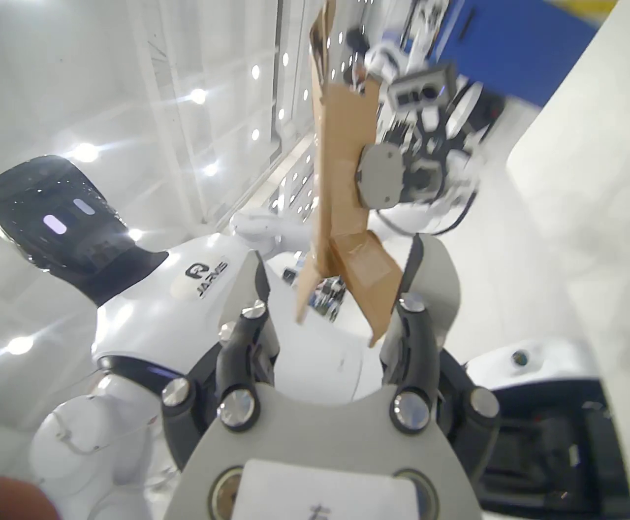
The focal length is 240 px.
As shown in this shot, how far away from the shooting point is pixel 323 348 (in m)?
0.446

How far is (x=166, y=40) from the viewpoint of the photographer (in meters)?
3.781

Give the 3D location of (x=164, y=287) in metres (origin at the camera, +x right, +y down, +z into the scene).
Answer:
(-0.243, 0.059, 0.353)

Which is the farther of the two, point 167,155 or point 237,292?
point 167,155

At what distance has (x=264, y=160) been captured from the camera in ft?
21.771

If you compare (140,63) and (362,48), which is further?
(140,63)

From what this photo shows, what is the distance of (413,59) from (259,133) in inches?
199.87

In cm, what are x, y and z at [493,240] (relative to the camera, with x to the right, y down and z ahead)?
(114.6, -6.2, 159.0)

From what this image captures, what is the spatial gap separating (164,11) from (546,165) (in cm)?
579.7

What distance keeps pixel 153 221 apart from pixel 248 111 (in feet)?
11.123

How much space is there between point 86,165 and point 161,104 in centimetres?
170.6

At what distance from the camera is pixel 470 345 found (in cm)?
143.2

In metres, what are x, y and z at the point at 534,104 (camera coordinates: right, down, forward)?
(1.036, -0.714, 1.116)

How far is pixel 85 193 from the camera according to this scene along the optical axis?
38.7 centimetres

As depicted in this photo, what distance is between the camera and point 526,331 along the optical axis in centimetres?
109.4

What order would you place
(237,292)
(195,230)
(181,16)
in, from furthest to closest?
(195,230) → (181,16) → (237,292)

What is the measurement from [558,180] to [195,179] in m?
6.021

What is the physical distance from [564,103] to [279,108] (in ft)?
22.996

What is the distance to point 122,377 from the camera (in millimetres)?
315

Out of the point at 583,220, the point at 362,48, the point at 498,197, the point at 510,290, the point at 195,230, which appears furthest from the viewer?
the point at 195,230

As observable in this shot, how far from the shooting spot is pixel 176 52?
4.008m

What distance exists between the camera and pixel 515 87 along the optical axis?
1.087 metres
